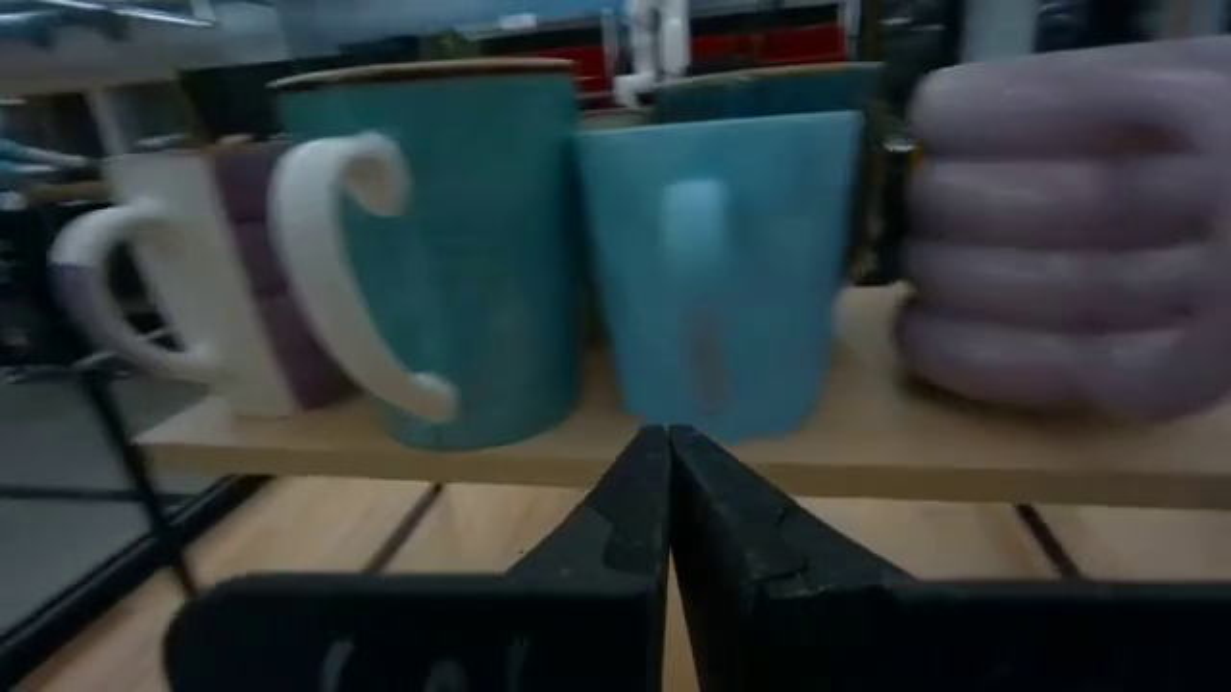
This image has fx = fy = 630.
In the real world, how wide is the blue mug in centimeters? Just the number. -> 8
